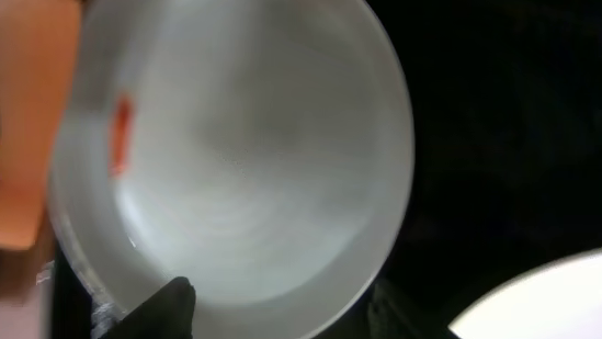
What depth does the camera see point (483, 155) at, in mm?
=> Around 146mm.
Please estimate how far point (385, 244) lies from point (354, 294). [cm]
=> Around 2.4cm.
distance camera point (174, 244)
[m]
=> Around 0.191m.
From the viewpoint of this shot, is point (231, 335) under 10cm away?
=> No.
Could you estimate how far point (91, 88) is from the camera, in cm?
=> Around 19.4cm.
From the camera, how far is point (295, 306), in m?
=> Around 0.157m.
